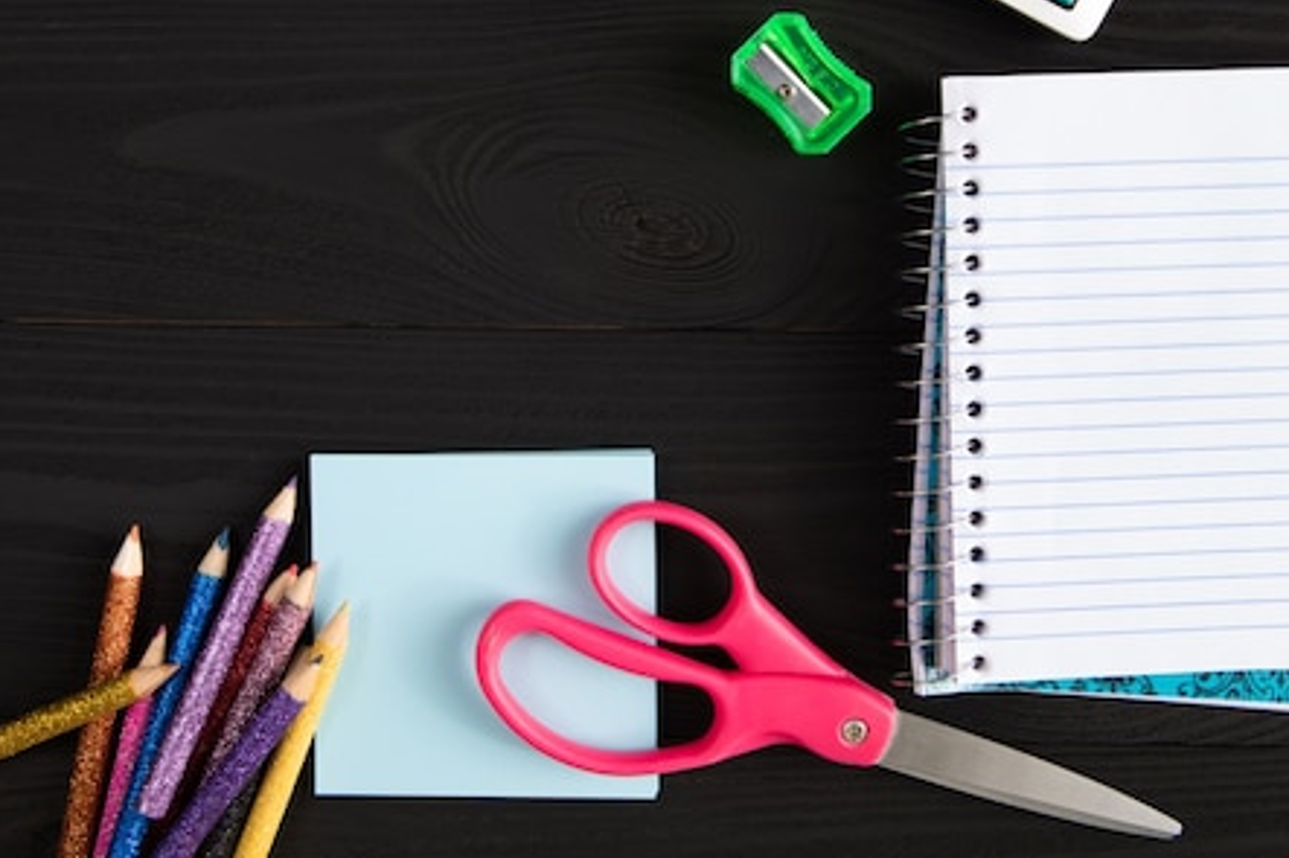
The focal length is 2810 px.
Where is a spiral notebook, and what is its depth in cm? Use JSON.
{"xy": [1153, 388], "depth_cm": 63.0}
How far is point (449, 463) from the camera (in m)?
0.643
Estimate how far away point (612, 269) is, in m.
0.643
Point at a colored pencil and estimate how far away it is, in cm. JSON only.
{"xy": [216, 652], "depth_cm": 63.9}
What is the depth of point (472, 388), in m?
0.645
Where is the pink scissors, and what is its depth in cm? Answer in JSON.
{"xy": [775, 693], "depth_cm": 62.4}
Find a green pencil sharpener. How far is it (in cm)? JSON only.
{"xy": [798, 82], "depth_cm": 62.2}
